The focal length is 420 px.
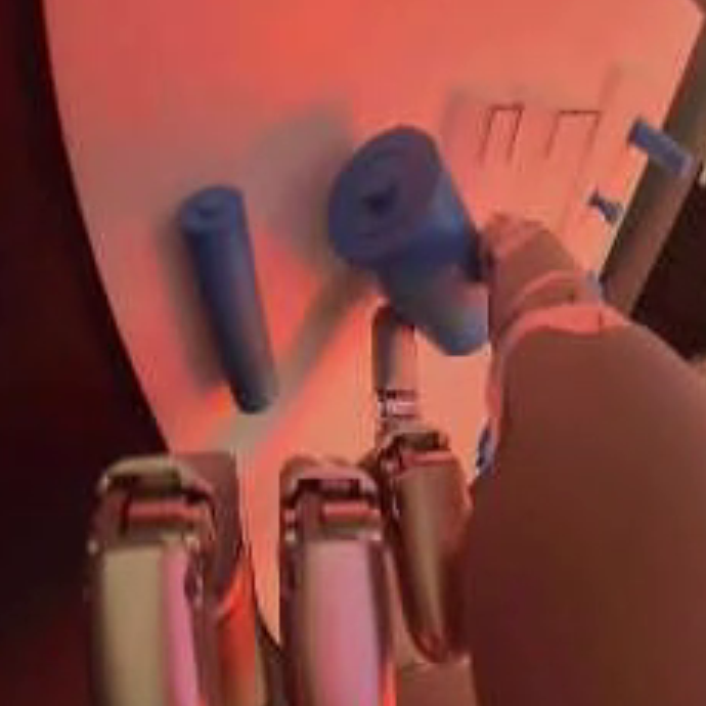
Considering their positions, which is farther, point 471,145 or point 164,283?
point 471,145

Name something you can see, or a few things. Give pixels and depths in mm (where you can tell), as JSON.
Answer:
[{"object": "board", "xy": [287, 23], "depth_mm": 85}, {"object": "stubby blue cylinder", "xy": [409, 225]}, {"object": "thin blue peg", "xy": [231, 290], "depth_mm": 93}]

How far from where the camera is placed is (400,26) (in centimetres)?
10.1

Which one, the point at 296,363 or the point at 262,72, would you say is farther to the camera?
the point at 296,363

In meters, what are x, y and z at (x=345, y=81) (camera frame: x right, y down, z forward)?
(-0.005, -0.056, 0.102)

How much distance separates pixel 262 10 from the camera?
8.0cm

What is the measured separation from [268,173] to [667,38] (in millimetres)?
272

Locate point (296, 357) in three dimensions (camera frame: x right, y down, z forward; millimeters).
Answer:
(-19, 1, 143)

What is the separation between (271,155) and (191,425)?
6.6cm

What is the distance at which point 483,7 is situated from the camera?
4.41 inches

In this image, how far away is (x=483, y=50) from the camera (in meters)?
0.122

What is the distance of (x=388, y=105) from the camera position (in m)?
0.114

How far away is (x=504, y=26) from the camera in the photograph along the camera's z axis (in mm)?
121

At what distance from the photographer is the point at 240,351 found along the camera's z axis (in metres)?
0.104

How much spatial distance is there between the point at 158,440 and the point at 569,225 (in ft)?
0.789

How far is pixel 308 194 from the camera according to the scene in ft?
0.374

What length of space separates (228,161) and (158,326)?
0.118 ft
